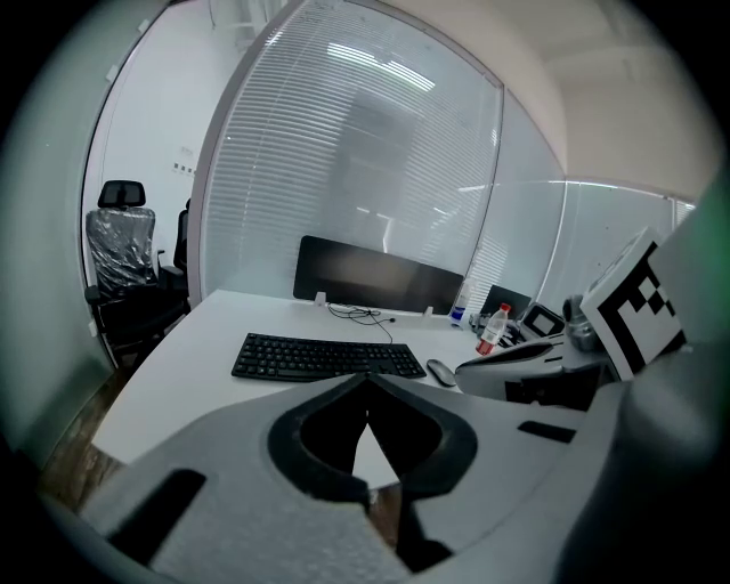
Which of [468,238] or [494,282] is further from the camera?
[494,282]

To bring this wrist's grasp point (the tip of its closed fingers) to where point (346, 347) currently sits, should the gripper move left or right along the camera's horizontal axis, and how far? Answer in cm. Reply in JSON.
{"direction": "left", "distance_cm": 5.7}

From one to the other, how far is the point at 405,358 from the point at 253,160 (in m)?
0.811

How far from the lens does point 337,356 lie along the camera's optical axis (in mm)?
386

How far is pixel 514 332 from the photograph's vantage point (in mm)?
780

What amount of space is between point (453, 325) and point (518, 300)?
0.838 metres

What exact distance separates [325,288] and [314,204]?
310 mm

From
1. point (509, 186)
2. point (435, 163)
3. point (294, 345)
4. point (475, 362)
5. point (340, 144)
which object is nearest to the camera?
point (475, 362)

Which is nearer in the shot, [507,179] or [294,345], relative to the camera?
[294,345]

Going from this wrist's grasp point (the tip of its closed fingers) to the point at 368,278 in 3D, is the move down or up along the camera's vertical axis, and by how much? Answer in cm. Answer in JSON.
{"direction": "up", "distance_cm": 10.2}

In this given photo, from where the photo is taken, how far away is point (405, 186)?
24.88 inches

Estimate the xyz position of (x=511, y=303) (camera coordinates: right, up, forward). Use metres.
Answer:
(1.138, -0.100, 1.104)

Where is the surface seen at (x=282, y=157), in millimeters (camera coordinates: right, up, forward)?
(-288, 464, 476)

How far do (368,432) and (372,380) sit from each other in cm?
24.6

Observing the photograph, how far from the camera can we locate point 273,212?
1.752 feet

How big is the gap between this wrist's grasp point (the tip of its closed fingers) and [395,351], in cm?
38.0

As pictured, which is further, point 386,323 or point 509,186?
point 509,186

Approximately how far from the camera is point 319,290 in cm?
63.9

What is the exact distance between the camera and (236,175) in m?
0.448

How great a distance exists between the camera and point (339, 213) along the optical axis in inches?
23.71

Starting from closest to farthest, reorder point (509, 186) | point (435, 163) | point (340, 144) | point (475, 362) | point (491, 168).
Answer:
1. point (475, 362)
2. point (340, 144)
3. point (435, 163)
4. point (491, 168)
5. point (509, 186)

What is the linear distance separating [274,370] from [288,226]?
0.480m

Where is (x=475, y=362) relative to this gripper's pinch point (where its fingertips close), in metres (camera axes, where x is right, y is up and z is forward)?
(0.096, -0.014, 0.031)

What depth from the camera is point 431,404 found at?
0.217ft

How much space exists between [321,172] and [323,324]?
531mm

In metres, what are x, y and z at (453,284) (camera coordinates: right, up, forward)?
(0.455, 0.034, 0.834)

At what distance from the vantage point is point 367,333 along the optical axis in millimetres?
561
